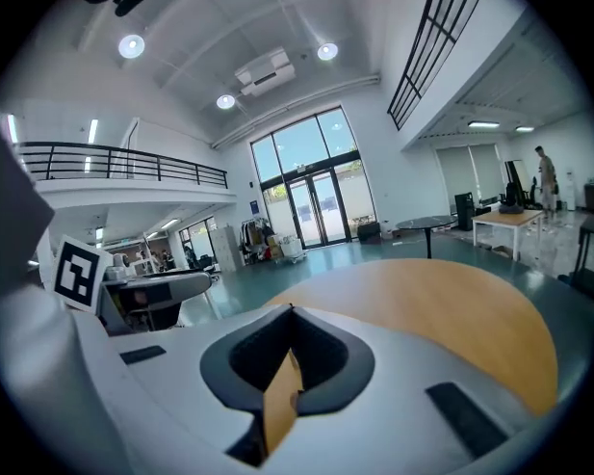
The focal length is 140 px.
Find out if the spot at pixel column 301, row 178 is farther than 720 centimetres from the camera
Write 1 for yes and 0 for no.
0
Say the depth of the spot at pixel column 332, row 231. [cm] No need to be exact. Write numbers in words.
four hundred thirty-six centimetres
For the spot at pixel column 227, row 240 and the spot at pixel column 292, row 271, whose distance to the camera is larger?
the spot at pixel column 227, row 240
